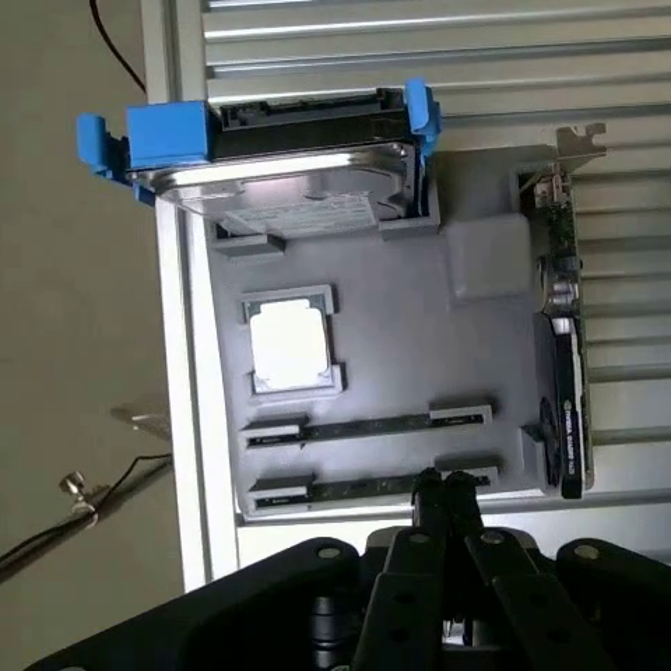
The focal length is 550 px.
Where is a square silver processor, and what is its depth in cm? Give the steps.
Pixel: (294, 366)
Endpoints: (287, 290), (299, 396)
Size in pixels = sqrt((299 - 287)**2 + (396 - 290)**2) = 107 px
Physical size ~ 6.2 cm
Distance from the camera = focal length * physical size / size in pixels = 550 * 6.2 / 107 = 31.9 cm
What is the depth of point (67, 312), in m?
1.227
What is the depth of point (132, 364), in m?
1.222
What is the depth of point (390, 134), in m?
0.181
